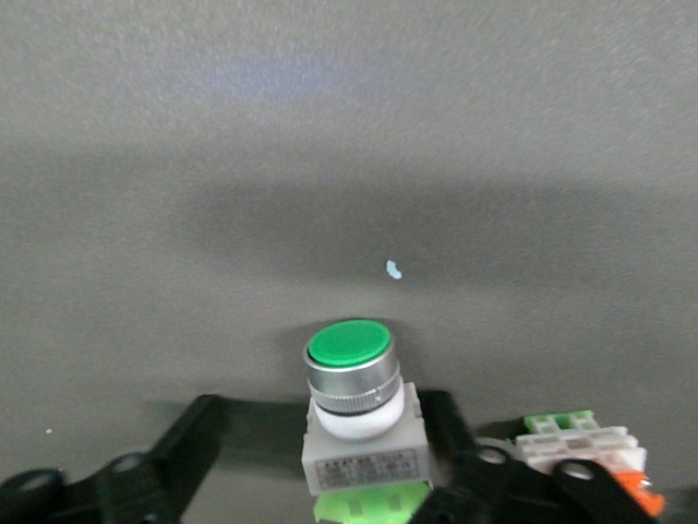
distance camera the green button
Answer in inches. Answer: 4.9 inches.
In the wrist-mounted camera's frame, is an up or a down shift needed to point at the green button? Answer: Up.
